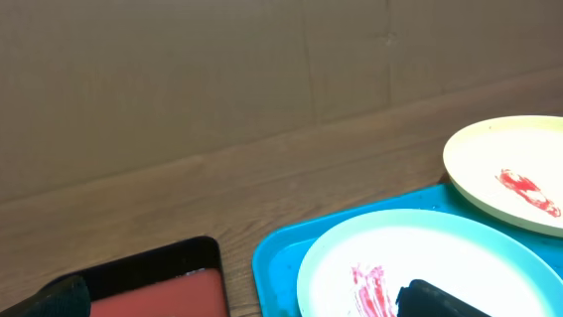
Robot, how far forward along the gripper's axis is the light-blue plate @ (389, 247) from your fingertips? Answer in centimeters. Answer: ~17.9 centimeters
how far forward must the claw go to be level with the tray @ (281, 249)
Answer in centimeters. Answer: ~20.5 centimeters
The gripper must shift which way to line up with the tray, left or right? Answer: right
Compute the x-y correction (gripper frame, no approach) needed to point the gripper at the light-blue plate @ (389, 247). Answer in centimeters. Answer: right: 13.8 centimeters, down: 12.3 centimeters
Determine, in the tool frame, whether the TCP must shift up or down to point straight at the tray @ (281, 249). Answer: down
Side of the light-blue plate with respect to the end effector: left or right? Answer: right
